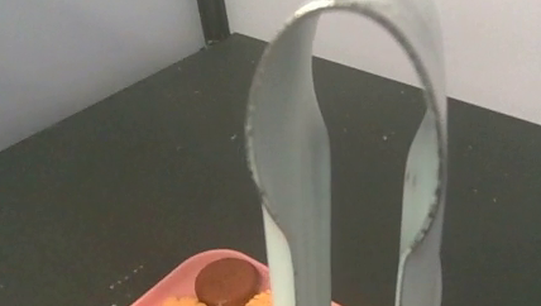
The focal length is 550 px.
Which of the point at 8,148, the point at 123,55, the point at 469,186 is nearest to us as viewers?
the point at 469,186

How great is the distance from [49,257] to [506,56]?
0.468 meters

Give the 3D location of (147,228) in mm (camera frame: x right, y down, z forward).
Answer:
(-103, 65, 483)

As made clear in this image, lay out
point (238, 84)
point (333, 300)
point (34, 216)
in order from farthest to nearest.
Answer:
point (238, 84)
point (34, 216)
point (333, 300)

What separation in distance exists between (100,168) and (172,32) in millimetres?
301

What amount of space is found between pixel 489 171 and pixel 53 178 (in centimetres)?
41.8

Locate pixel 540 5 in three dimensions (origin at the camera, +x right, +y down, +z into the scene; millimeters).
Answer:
(256, -141, 497)

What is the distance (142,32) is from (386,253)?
49.2cm

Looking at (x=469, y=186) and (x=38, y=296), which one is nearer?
(x=38, y=296)

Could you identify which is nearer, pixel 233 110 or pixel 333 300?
pixel 333 300

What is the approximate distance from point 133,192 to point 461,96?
0.368 m

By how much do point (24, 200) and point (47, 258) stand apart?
9.4 cm

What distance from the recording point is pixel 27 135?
685 millimetres

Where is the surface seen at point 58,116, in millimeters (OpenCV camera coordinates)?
(-254, -43, 709)

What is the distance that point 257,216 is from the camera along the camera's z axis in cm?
47.6

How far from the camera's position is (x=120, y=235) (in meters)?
0.480

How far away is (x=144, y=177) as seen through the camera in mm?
545

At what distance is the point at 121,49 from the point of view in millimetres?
747

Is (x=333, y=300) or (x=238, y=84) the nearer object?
(x=333, y=300)

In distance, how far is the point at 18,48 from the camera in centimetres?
65.1

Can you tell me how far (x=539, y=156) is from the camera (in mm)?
493

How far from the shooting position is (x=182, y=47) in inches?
32.35

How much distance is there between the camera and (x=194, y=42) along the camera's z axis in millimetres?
835
